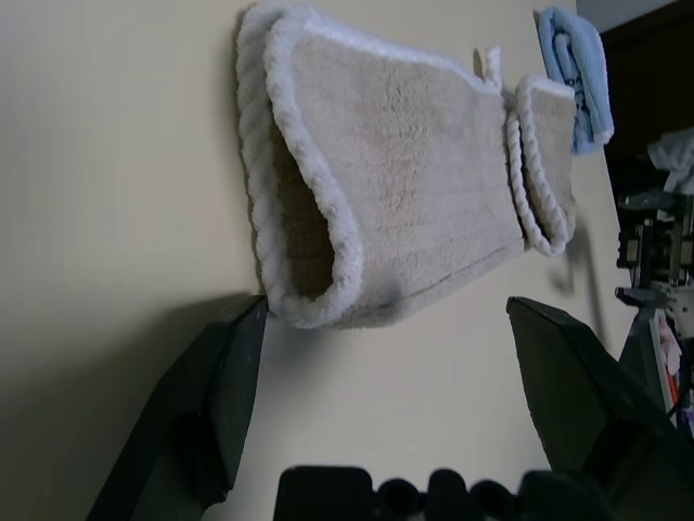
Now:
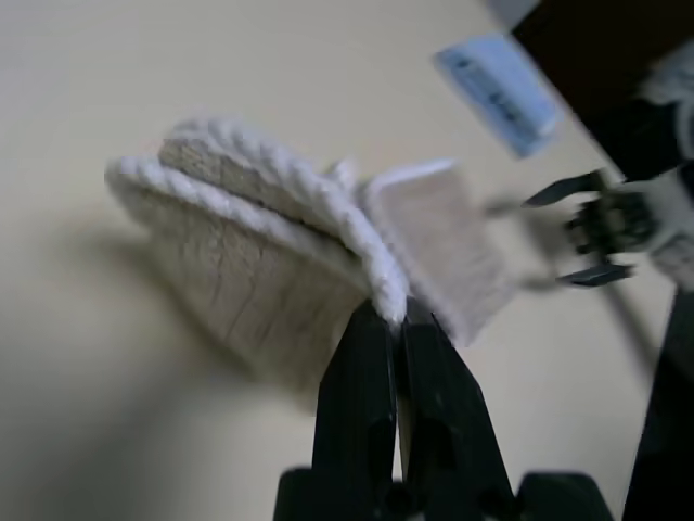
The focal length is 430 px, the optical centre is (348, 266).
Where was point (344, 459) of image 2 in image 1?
on the gripper
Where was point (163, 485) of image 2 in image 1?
[215, 298]
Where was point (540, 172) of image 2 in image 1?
[572, 178]
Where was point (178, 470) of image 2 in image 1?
[236, 288]
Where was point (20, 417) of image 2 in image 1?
[58, 104]
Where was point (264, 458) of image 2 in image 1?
hidden
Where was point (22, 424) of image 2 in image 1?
[59, 117]
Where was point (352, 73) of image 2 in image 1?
out of view
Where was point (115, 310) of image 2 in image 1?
[213, 47]
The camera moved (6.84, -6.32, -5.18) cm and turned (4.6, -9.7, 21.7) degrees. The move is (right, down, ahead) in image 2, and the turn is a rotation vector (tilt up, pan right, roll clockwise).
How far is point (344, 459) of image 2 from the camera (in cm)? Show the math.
In image 1: it moves with the camera, so can't triangulate
Estimated depth ≈ 7.0 cm
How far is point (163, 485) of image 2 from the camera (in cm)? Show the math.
In image 1: (215, 298)
Lens distortion: small
Corrected for the turn = (215, 298) rotated by (-4.6, 9.7, -21.7) degrees = (316, 363)
Shift in x = 316 - 163 = 153 px
Pixels from centre = 316 - 348 = -32 px
Depth = (focal length × move right - pixels from centre × move ahead) / shift = (430 × 6.84 - (-32) × (-5.18)) / 153 = (2941.2 - 165.76) / 153 = 2775.44 / 153 = 18.1 cm
